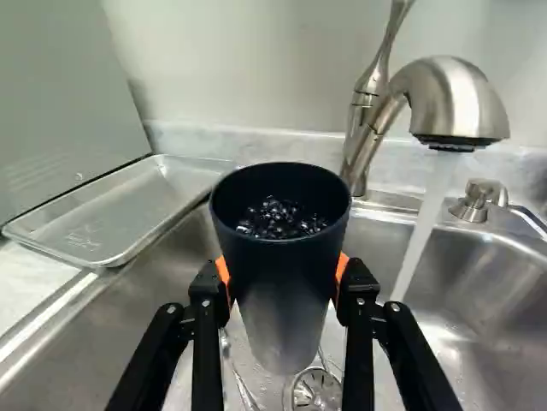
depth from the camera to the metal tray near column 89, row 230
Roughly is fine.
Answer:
30 centimetres
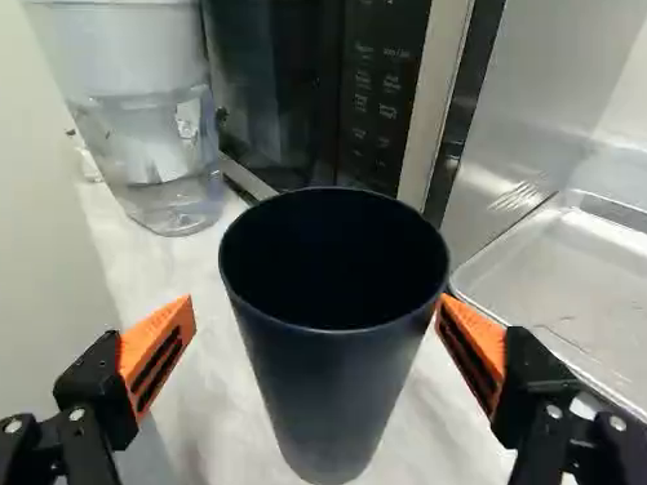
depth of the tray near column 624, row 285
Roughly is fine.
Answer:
33 centimetres
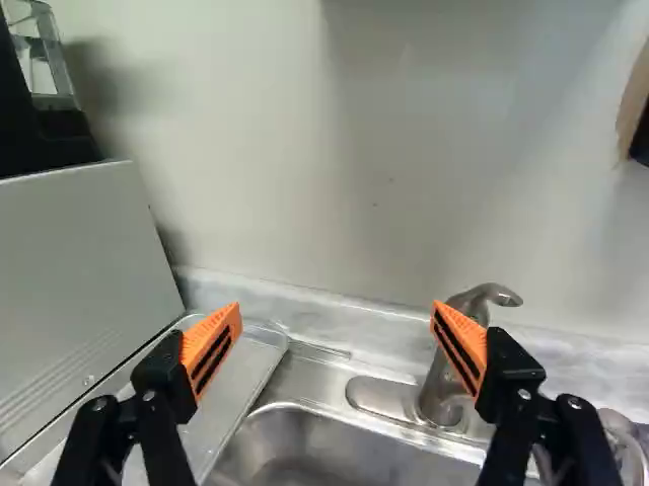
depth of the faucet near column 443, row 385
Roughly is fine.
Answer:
28 centimetres
